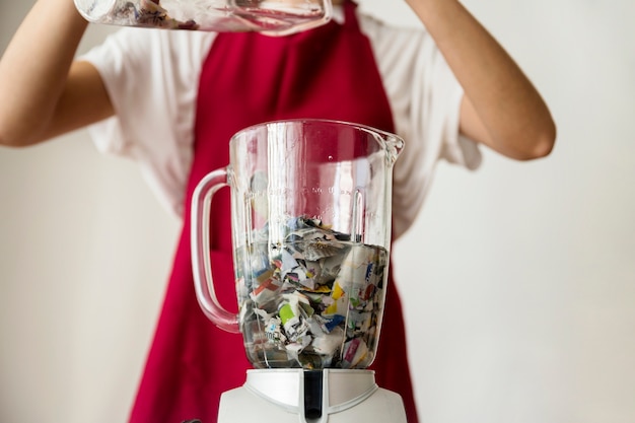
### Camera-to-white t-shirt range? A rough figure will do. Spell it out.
one hundred twenty-nine centimetres

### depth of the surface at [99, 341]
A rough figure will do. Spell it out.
one hundred fifty-six centimetres

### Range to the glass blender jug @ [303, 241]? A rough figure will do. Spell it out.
eighty-eight centimetres

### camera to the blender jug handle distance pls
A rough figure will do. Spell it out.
ninety-six centimetres

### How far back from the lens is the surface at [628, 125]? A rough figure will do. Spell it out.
one hundred fifty-four centimetres

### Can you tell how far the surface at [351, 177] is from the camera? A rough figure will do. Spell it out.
ninety-two centimetres

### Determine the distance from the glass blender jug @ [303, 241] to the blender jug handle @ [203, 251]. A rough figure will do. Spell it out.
twelve centimetres

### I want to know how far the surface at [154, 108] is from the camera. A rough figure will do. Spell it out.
one hundred twenty-eight centimetres

